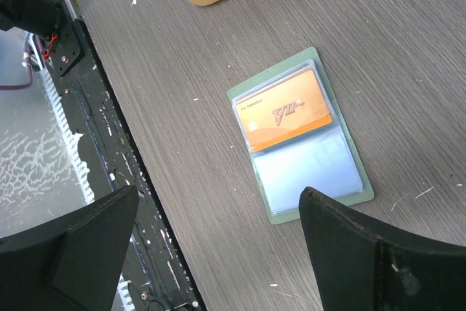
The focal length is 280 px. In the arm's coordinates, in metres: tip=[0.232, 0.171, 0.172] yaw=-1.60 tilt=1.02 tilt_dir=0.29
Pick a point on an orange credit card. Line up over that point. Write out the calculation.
Orange credit card: at (283, 113)
Spot straight below the gripper: (286, 185)
Gap right in the picture ≈ 0.002 m
Gap up in the picture ≈ 0.072 m
Picture right, in the arm's axes = (cos(yaw), sin(yaw)) = (cos(-1.60), sin(-1.60)) = (-0.029, -1.000)
Picture up, in the arm's axes = (-sin(yaw), cos(yaw)) = (1.000, -0.029)
Move = gap right · picture right + gap up · picture up = 0.002 · (-0.029, -1.000) + 0.072 · (1.000, -0.029) = (0.072, -0.004) m
Goal = tip + move = (0.232, 0.171) + (0.072, -0.004) = (0.304, 0.167) m
Length of the move = √(0.072² + (-0.004)²) = 0.072 m
Lined up before the move (within 0.02 m)? 0.072 ≥ 0.02, so no
